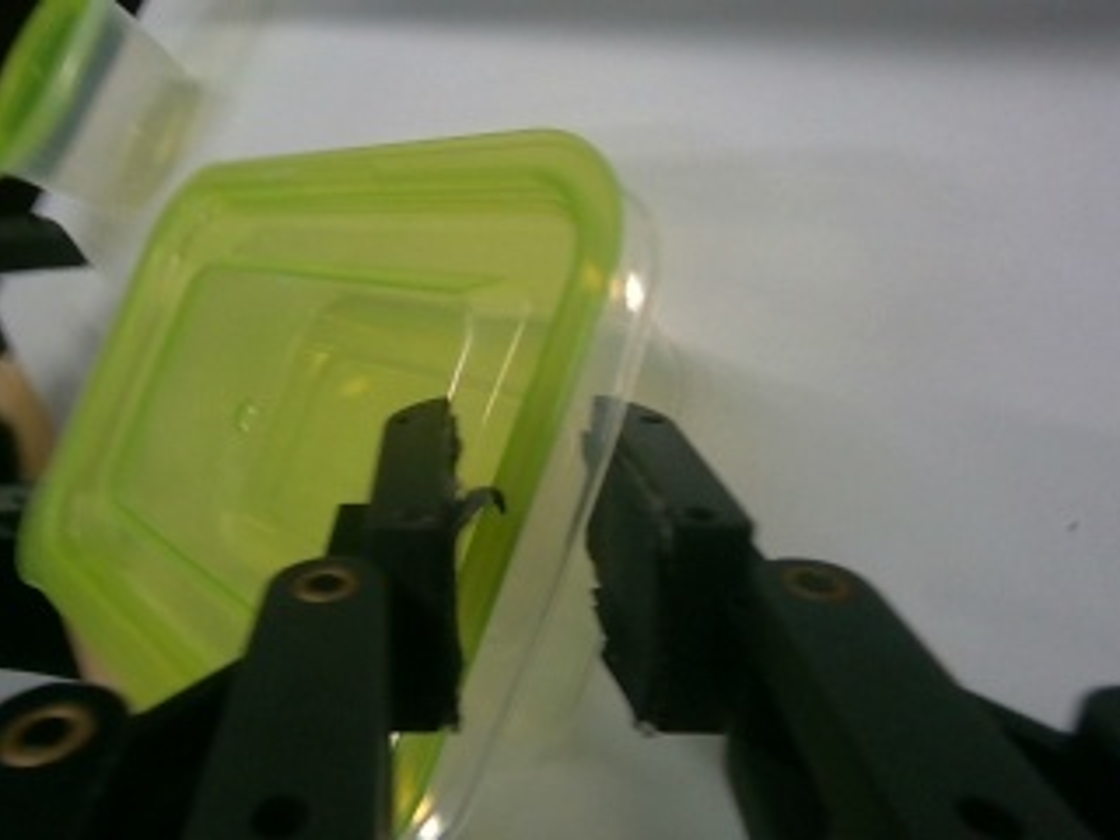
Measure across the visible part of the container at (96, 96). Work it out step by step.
Physical size ~ 8.9 cm
Edges: (1, 68), (180, 149)
Size in pixels = sqrt((180 - 1)**2 + (149 - 68)**2) = 196 px
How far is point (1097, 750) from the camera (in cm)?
5.4
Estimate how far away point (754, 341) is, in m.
0.14
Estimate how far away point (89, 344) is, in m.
0.34
